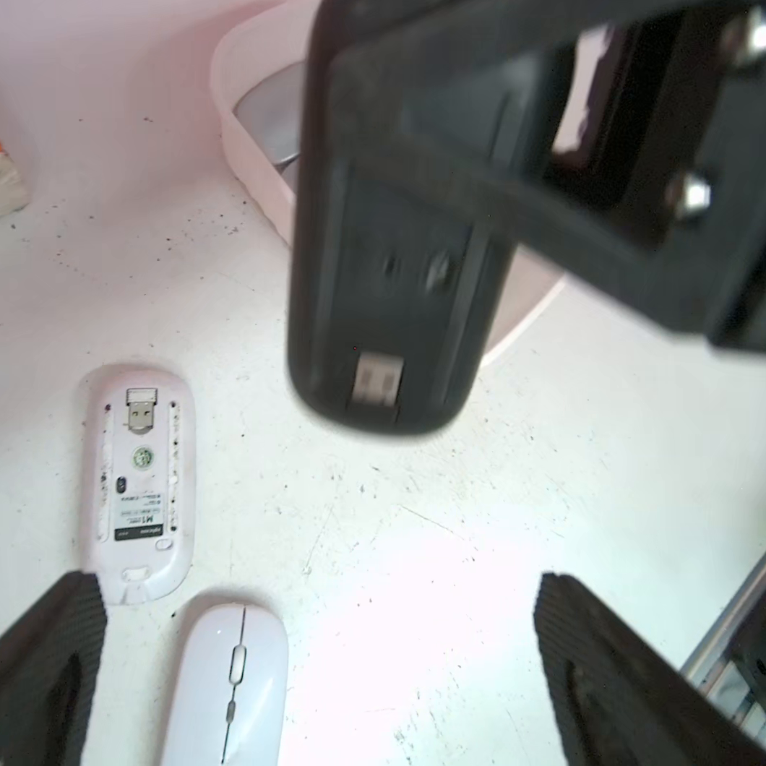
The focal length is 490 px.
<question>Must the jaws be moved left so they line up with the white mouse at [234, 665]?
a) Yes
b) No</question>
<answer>a)</answer>
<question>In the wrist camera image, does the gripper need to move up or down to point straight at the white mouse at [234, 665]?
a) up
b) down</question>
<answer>b)</answer>
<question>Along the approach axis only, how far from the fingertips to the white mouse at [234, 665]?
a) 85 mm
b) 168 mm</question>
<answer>a)</answer>
